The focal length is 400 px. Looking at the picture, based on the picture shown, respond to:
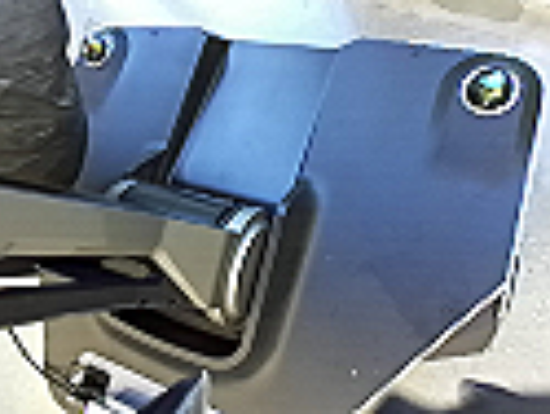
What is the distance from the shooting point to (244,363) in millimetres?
406

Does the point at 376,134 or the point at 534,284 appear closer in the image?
the point at 376,134

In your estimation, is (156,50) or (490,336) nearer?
(490,336)

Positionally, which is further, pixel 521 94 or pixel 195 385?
pixel 521 94

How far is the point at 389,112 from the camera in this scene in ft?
1.43

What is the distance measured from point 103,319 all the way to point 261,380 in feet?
0.75

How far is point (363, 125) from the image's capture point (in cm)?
43.9

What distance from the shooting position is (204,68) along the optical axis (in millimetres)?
556

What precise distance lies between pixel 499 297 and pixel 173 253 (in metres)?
0.29

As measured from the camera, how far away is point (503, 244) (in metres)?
0.37

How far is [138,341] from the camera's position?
1.587 ft

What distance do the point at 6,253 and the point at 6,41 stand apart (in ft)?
0.62

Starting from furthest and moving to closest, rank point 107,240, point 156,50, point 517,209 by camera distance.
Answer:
1. point 156,50
2. point 517,209
3. point 107,240

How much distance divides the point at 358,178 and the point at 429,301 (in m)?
0.14

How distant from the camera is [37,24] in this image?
12.20 inches

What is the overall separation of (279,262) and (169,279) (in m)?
0.13

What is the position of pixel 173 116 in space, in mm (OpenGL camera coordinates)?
(-135, 121, -534)

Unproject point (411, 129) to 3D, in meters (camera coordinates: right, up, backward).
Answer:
(0.146, 0.083, -0.424)

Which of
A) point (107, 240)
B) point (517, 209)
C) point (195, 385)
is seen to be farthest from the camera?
point (517, 209)

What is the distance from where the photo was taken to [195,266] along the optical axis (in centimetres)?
32.5

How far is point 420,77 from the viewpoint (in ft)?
1.43

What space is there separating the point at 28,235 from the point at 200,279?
153mm

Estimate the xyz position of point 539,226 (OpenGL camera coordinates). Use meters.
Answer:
(0.405, -0.030, -0.603)
